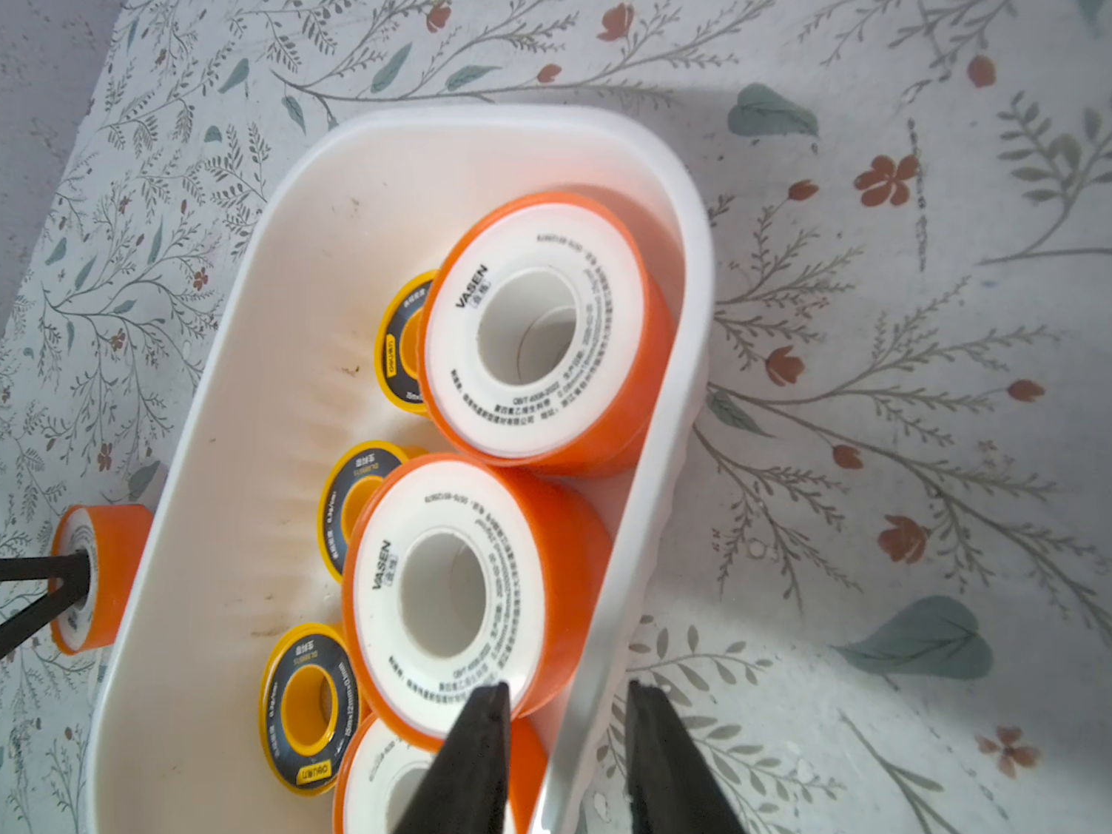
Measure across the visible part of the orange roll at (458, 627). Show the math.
Real size ≈ 7.2 cm
Edges: (427, 748), (500, 470)
Size in pixels = sqrt((500 - 427)^2 + (748 - 470)^2) = 287 px
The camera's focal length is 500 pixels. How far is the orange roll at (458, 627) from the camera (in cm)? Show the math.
Depth = focal length * real size / size in pixels = 500 * 7.2 / 287 = 12.5 cm
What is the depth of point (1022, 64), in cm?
14.3
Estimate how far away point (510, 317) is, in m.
0.146
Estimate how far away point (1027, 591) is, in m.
0.124
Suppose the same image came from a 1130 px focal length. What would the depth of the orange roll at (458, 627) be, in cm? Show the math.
Depth = focal length * real size / size in pixels = 1130 * 7.2 / 287 = 28.3 cm
